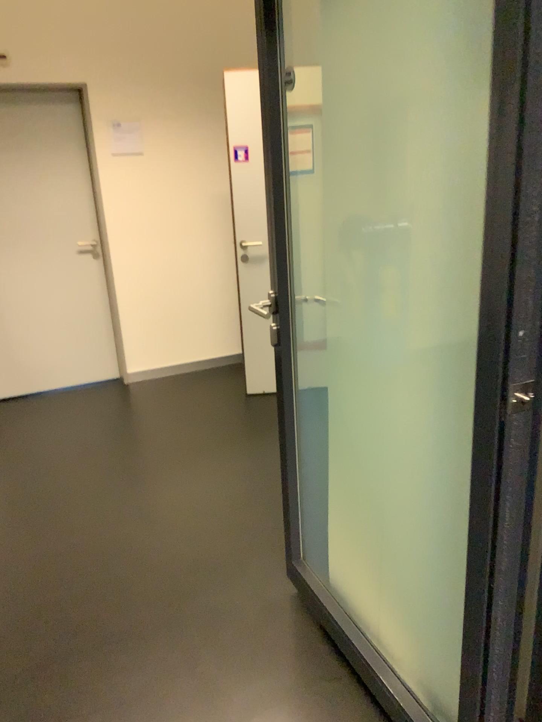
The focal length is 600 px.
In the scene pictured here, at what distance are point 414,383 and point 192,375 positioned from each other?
3205mm

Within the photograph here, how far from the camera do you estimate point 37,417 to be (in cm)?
387

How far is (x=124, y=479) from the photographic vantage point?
300 centimetres

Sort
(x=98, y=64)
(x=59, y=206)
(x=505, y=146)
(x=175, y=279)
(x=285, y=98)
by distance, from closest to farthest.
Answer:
(x=505, y=146) < (x=285, y=98) < (x=98, y=64) < (x=59, y=206) < (x=175, y=279)

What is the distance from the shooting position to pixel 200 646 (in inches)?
74.9

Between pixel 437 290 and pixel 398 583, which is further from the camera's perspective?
pixel 398 583

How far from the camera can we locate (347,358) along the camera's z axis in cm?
165

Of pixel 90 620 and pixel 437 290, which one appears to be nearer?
pixel 437 290

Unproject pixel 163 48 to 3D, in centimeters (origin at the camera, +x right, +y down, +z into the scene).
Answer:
(-69, -199, 395)

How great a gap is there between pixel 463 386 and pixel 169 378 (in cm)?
340

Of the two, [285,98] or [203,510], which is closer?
[285,98]

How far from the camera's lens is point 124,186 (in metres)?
4.09

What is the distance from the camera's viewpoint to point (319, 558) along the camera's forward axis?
192cm

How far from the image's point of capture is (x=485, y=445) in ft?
3.36

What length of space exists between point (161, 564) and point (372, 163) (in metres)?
1.68

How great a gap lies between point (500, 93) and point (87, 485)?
2.63 meters

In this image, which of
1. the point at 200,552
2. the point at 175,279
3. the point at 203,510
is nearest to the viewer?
the point at 200,552

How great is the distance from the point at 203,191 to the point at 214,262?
0.51 m

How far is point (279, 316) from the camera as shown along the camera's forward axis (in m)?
1.79

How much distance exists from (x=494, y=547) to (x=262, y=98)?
4.26 ft

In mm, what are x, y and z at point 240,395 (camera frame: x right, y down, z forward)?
(-200, 280, 4051)

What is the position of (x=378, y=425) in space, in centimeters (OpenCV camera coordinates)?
(29, 19, 159)

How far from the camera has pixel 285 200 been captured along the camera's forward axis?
1.68 meters
